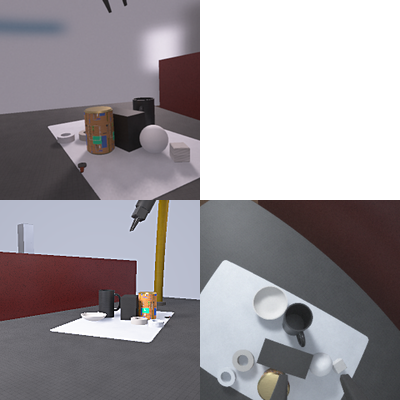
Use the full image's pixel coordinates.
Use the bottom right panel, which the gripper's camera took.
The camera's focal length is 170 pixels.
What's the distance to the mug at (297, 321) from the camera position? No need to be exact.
48 cm
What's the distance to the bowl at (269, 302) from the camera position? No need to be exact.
49 cm
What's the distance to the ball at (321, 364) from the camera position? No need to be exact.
40 cm
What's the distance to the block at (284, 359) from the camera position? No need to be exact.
37 cm
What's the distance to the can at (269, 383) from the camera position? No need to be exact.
33 cm
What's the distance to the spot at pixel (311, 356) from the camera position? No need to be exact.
38 cm
